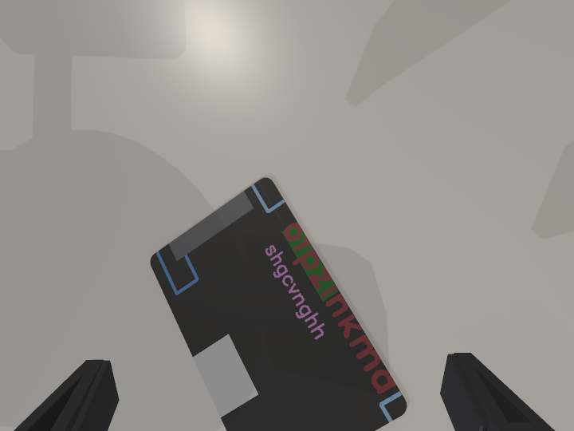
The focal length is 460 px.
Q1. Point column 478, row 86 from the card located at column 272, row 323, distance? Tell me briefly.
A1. It comes to 3.9 inches.

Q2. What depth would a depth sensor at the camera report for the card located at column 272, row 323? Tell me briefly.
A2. I'd say 5.9 inches.

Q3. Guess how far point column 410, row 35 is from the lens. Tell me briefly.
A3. Close to 6.1 inches.

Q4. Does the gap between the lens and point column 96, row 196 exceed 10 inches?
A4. No

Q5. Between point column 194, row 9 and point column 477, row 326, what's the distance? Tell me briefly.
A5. I get 6.1 inches.

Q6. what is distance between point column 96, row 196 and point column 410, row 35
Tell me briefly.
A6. 5.2 inches or so.

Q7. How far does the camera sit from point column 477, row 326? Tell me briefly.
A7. It's about 5.2 inches away.

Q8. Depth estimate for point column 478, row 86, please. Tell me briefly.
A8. About 5.7 inches.

